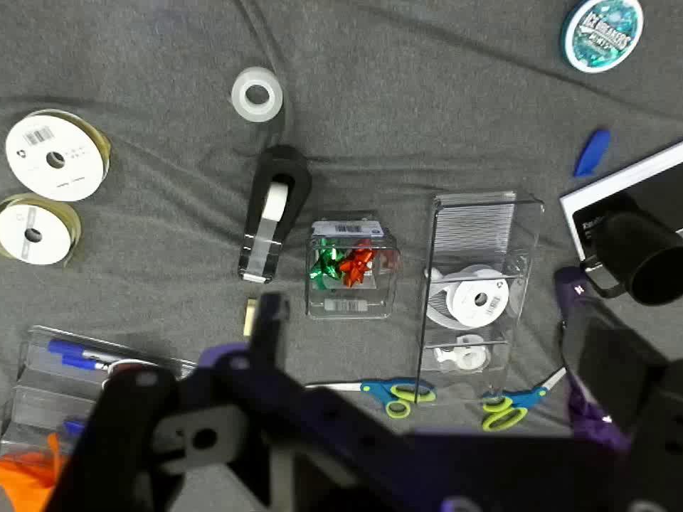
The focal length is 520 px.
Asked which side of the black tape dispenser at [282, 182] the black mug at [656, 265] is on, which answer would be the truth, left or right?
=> Right.
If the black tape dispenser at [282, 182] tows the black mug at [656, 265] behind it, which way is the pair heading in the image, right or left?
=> Left.
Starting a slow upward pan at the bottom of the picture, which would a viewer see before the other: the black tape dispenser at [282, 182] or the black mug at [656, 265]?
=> The black mug.
